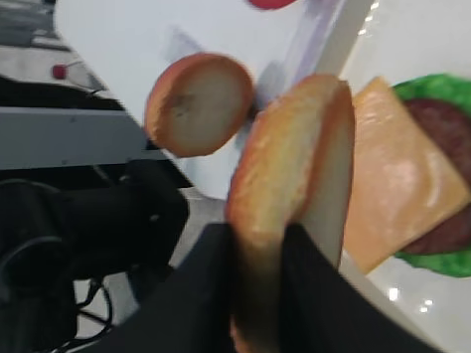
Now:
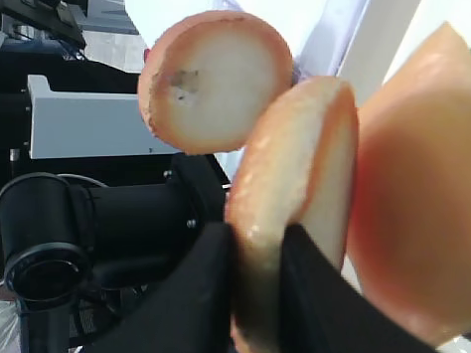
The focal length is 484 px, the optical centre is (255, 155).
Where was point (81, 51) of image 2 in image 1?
out of view
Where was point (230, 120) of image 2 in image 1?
[210, 131]
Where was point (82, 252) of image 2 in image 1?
[68, 244]
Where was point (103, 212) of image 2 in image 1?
[76, 212]
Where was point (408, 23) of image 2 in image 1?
[343, 67]
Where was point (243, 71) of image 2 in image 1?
[222, 95]
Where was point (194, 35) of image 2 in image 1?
[193, 69]
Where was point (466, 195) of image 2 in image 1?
[396, 170]
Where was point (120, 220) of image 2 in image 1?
[91, 218]
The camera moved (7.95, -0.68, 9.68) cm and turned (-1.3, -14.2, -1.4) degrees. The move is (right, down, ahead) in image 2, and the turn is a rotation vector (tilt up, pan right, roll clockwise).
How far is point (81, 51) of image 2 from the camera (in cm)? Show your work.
Same point in image 1: out of view, so can't triangulate
Estimated depth ≈ 113.0 cm
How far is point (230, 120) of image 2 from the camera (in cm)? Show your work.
Same point in image 1: (210, 131)
Lens distortion: small
Without the rotation = (210, 131) rotated by (1.3, 14.2, 1.4) degrees = (331, 120)
Shift in x = 331 - 230 = 101 px
Pixels from centre = 331 - 255 = 76 px
Depth = (focal length · move right - pixels from centre · move ahead) / shift = (484 · 7.95 - 76 · 9.68) / 101 = (3847.8 - 735.68) / 101 = 3112.12 / 101 = 30.8 cm
